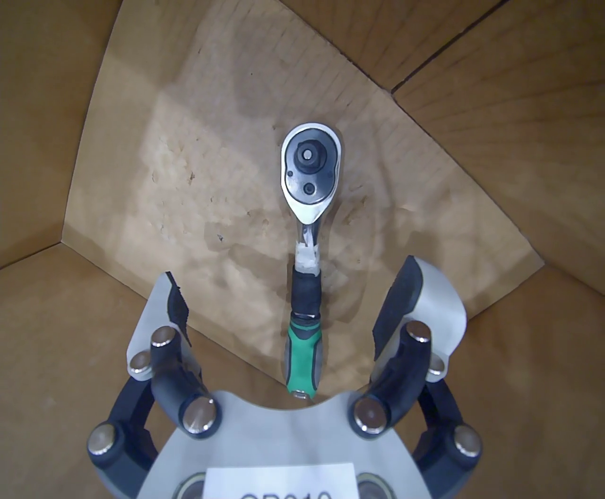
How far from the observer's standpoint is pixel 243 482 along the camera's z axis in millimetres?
50

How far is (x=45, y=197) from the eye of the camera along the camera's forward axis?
18.6cm

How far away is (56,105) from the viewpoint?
0.497ft

